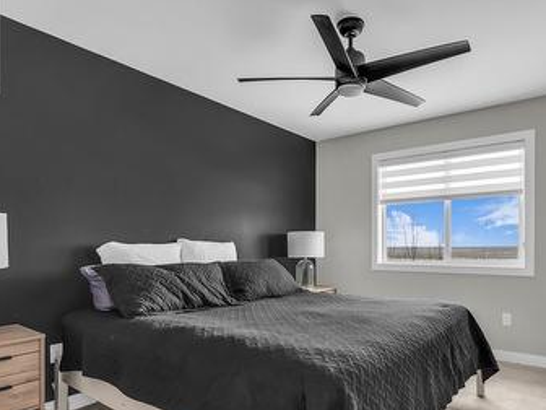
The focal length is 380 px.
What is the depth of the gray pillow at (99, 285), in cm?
252.3
